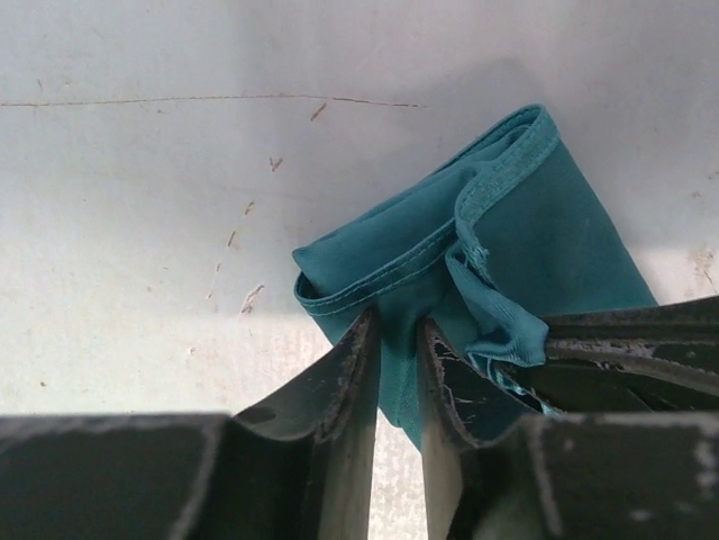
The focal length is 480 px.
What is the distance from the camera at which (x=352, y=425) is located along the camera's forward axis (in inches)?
2.75

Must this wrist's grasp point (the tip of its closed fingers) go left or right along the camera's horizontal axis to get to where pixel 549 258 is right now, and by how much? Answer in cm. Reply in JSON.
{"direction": "right", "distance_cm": 4.6}

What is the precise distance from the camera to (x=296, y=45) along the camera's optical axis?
13.3 centimetres

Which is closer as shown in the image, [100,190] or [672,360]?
[672,360]

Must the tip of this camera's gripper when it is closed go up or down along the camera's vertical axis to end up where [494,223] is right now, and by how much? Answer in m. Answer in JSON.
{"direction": "up", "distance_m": 0.032}

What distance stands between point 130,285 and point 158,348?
0.074 ft

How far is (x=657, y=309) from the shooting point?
3.94 inches

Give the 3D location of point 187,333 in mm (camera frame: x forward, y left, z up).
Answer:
(160, 55, -20)

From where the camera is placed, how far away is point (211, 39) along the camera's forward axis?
0.434 feet

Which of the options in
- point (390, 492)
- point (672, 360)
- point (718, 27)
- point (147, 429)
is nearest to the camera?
point (147, 429)

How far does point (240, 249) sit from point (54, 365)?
7.3 cm

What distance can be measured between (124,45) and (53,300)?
0.259 ft

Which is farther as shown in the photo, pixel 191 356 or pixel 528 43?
pixel 191 356

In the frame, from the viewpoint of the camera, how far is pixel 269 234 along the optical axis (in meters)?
0.150

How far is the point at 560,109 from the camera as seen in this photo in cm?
13.9

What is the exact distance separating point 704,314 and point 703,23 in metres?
0.096

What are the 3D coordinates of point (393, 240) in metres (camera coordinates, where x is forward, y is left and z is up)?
(0.145, -0.011, 0.009)

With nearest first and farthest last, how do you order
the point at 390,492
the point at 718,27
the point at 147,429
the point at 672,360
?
the point at 147,429 → the point at 672,360 → the point at 718,27 → the point at 390,492

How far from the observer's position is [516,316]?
0.390 ft

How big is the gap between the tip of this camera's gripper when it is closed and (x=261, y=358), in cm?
4.7

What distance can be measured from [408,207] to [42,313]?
117 mm

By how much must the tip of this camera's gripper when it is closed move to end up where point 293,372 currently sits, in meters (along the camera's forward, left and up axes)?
(0.017, 0.033, -0.016)

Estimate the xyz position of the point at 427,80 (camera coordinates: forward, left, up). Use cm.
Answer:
(13.6, -2.0, 5.4)

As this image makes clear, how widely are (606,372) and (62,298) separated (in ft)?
0.508

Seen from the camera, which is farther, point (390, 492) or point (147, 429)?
point (390, 492)

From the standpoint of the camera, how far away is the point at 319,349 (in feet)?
0.535

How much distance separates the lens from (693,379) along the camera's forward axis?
0.278ft
